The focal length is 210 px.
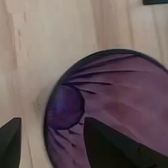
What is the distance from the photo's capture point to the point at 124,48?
30.7cm

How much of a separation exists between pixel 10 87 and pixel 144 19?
20.5cm

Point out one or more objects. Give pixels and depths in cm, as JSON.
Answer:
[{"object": "purple tumbler", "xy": [116, 117], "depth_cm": 29.2}]

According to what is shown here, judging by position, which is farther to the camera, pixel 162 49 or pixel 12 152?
pixel 162 49

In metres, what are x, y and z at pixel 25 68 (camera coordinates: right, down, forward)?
(-0.074, -0.020, 0.262)

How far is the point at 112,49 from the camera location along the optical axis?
300 millimetres

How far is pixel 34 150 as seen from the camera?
0.26 meters

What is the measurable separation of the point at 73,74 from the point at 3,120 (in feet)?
0.35

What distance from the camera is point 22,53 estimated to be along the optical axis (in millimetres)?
262

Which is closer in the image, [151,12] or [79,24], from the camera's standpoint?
[79,24]

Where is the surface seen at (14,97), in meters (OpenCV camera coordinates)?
(-0.087, 0.017, 0.257)

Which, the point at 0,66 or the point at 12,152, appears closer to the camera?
the point at 12,152

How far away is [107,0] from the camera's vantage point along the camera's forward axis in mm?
301

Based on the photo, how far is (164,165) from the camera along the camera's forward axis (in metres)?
0.07

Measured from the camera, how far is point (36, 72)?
267mm

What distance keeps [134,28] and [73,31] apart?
0.281 feet

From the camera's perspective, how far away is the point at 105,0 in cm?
30.0

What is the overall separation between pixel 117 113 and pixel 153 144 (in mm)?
65
